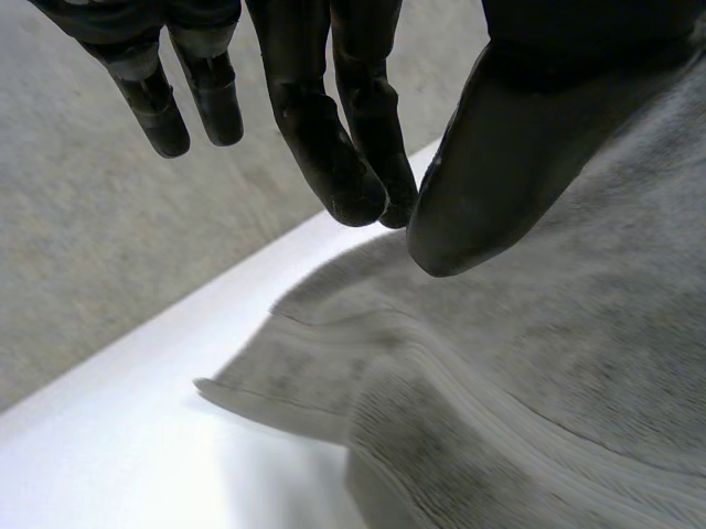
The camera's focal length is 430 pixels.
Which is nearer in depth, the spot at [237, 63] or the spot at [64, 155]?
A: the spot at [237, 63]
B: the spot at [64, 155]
B

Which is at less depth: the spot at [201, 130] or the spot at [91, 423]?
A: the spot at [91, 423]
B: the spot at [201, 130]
A

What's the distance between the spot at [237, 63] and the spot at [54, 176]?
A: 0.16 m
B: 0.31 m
B

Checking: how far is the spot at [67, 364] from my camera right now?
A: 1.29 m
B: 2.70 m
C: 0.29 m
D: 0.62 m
D

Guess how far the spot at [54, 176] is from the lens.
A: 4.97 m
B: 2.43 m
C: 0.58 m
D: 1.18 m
C

